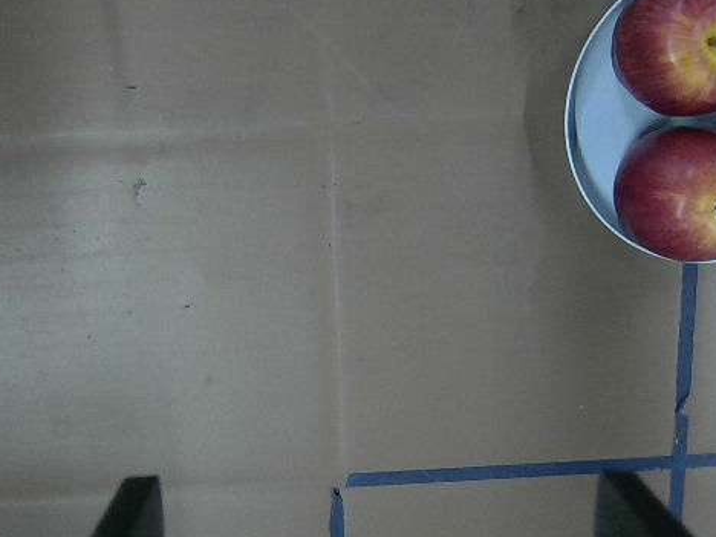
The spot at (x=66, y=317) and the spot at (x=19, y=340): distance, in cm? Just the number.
3.5
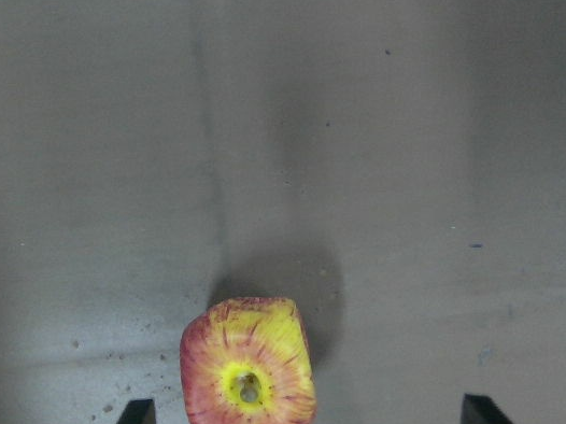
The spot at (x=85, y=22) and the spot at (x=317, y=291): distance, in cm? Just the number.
18.6
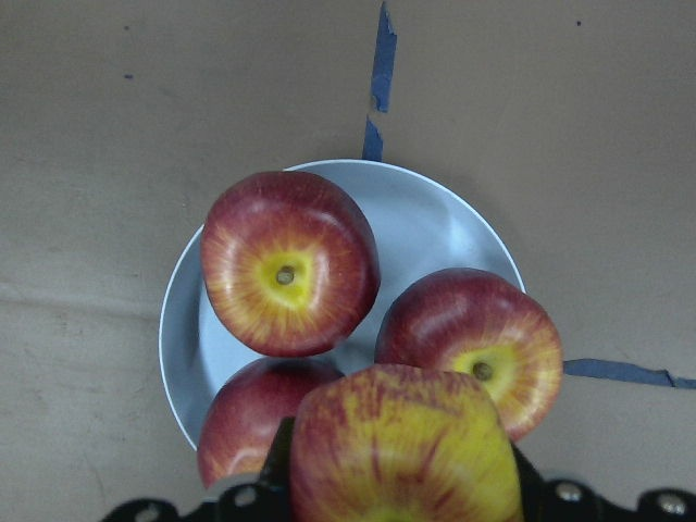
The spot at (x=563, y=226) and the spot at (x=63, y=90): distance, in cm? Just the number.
26.3
